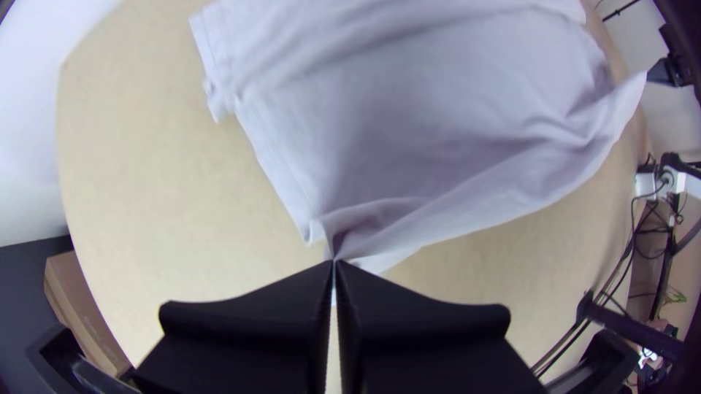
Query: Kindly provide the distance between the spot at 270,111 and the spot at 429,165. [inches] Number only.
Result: 5.4
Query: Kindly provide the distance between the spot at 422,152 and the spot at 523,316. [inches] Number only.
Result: 9.0
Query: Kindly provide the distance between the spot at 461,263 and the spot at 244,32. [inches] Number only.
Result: 11.6
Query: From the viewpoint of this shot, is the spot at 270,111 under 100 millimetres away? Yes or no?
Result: No
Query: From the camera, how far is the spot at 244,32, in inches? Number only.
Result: 7.5
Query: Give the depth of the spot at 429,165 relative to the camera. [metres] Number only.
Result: 0.196
